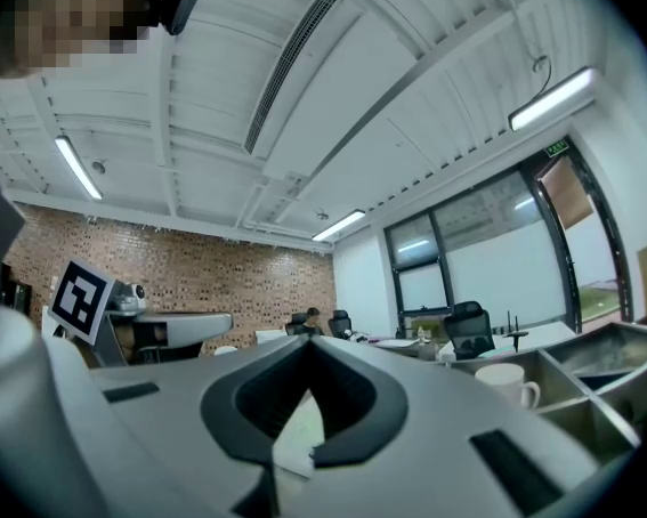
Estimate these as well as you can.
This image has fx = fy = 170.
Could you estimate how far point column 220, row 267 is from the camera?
2.85 m
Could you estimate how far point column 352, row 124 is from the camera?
1.19 m
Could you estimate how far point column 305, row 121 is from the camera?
1.12 m
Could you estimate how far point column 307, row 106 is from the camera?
1.01 m
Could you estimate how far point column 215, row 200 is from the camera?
2.47 m
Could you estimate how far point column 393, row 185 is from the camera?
2.58 m
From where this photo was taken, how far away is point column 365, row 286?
3.30 m
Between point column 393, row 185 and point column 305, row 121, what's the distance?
1.94 m
